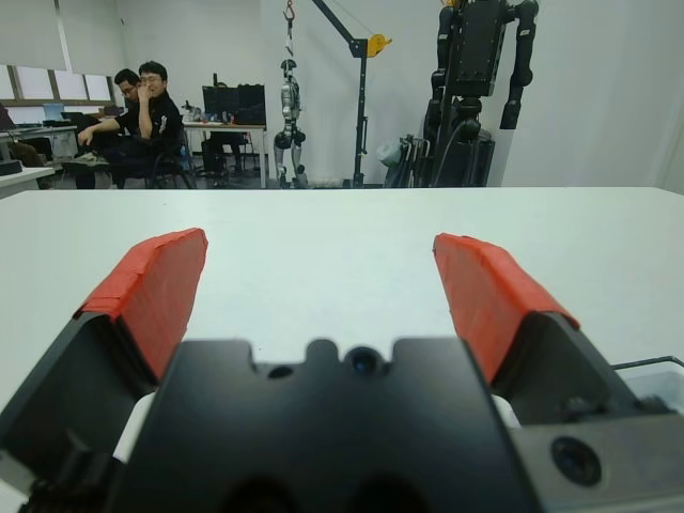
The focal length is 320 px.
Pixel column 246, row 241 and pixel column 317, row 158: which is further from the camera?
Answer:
pixel column 317, row 158
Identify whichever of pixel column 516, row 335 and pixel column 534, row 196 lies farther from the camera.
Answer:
pixel column 534, row 196
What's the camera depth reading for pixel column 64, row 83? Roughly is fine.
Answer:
roughly 3.6 m
